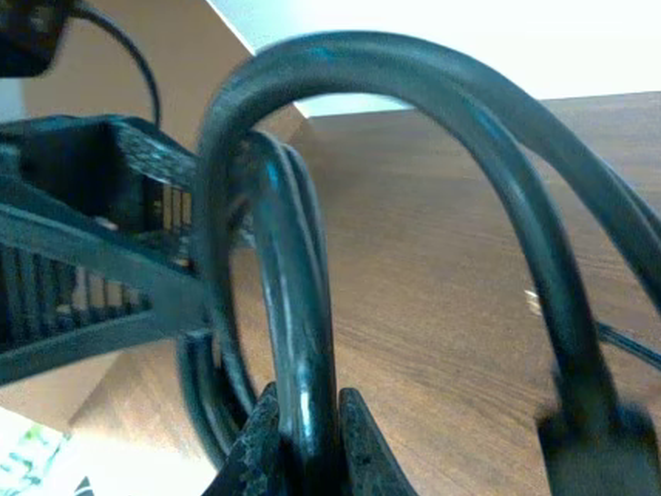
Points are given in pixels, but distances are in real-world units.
The estimated distance from the spot at (101, 286) to the spot at (25, 360) is 2.9 centimetres.
Looking at the spot at (181, 424) and the spot at (0, 465), what sits nearer the lens is the spot at (181, 424).
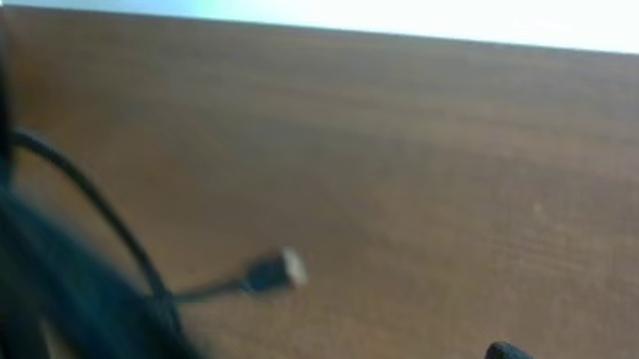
The estimated distance from the spot at (516, 296) to the spot at (254, 212) is 23.6 centimetres.
Looking at the spot at (132, 2) and the spot at (254, 212), what sits nearer the lens is the spot at (254, 212).
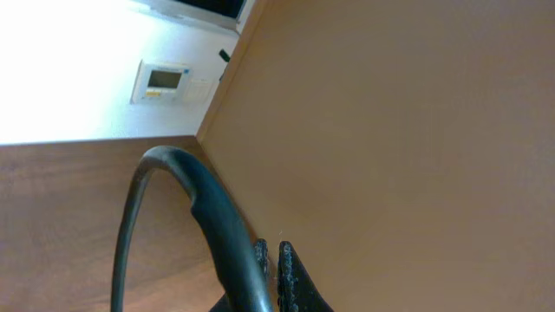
The estimated distance from the spot at (362, 256) to the spot at (53, 214) is 64.4 centimetres.
Looking at the spot at (192, 99) and the spot at (53, 214), what sits nearer the lens is the spot at (53, 214).
